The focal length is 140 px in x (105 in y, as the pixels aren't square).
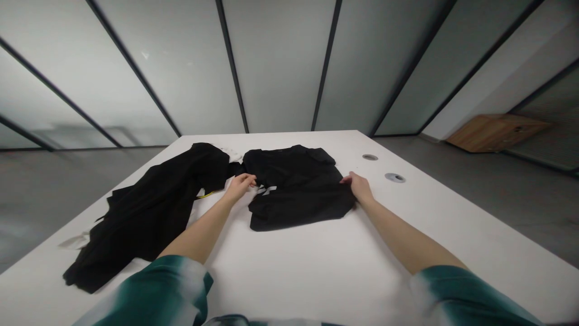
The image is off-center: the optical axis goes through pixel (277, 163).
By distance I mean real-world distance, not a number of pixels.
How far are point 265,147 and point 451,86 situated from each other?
3.06 metres

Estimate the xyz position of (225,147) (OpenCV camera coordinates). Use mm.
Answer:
(-287, -117, 784)

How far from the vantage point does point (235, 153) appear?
2.351 feet

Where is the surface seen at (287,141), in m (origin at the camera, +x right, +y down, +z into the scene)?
(0.061, -0.180, 0.838)

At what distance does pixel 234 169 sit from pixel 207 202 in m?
0.19

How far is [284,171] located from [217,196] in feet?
0.89

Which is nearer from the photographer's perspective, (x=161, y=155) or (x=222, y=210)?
(x=222, y=210)

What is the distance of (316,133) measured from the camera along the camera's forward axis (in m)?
0.94

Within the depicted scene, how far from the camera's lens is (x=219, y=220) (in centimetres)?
37.0

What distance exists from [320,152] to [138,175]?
0.82 m

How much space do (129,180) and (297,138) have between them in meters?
0.85

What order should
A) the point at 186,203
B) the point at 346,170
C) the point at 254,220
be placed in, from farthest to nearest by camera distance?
the point at 346,170
the point at 186,203
the point at 254,220

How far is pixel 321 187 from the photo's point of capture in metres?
0.47

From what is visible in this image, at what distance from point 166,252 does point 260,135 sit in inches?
32.98

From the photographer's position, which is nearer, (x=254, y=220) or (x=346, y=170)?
(x=254, y=220)

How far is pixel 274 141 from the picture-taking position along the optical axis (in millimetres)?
844

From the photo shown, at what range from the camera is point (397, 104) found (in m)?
1.94

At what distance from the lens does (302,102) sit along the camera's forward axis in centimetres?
184.7

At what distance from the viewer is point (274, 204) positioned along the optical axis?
1.256ft

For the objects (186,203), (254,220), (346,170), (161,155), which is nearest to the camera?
(254,220)

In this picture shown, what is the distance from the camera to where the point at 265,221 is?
0.37 m

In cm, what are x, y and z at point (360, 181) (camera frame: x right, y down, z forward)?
(25.3, 7.2, 42.4)
